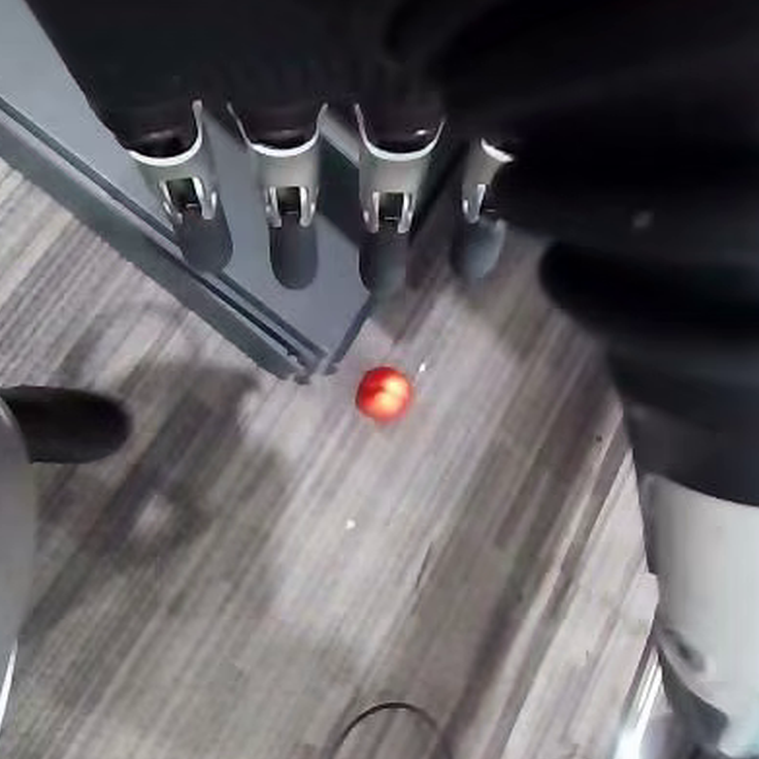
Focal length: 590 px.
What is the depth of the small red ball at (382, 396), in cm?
65.6
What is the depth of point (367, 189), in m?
0.15
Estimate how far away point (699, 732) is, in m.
0.15
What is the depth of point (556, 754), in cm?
80.8
